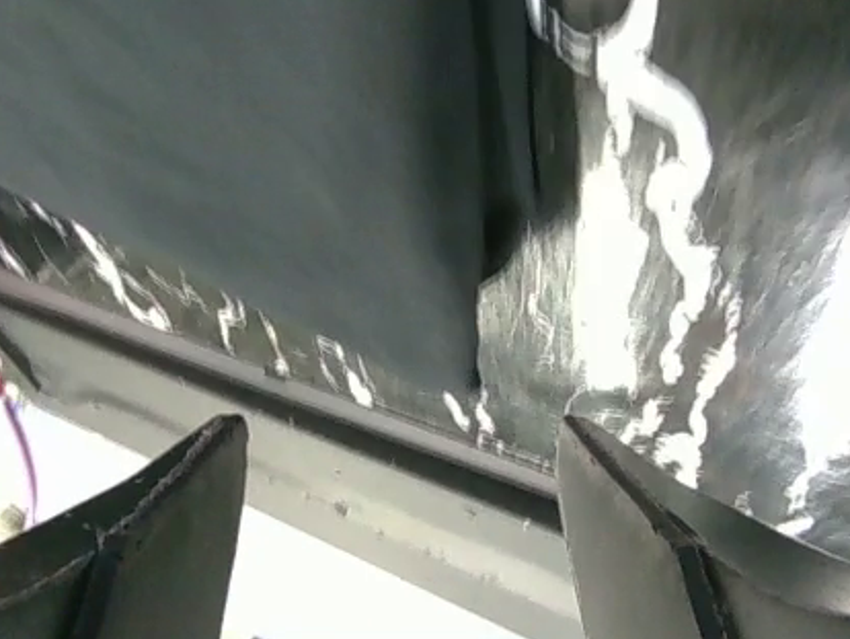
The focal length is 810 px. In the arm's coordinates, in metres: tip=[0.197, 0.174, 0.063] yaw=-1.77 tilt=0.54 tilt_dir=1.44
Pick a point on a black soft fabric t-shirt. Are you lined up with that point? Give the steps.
Black soft fabric t-shirt: at (233, 46)
Going straight down, the gripper lands at: (532, 237)
Offset right in the image ≈ -0.059 m
Offset up in the image ≈ 0.041 m
Image right, in the arm's axes = (cos(yaw), sin(yaw)) = (cos(-1.77), sin(-1.77)) = (-0.198, -0.980)
Image up, in the arm's axes = (-sin(yaw), cos(yaw)) = (0.980, -0.198)
Move = offset right × image right + offset up × image up = -0.059 × (-0.198, -0.980) + 0.041 × (0.980, -0.198) = (0.052, 0.050) m
Goal = tip + move = (0.197, 0.174) + (0.052, 0.050) = (0.249, 0.224) m
Distance to move = √(0.052² + 0.050²) = 0.072 m
Lined up (within 0.02 m)? 0.072 ≥ 0.02, so no
